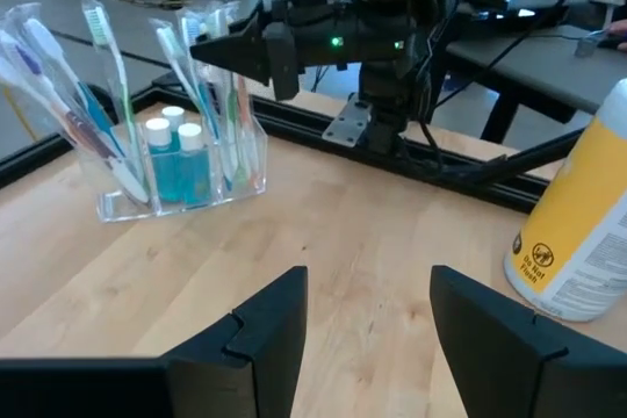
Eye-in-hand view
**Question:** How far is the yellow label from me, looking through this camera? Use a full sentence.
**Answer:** The camera depth at the yellow label is 29.6 cm.

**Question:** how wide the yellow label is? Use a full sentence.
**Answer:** The width across the yellow label works out to 5.5 cm.

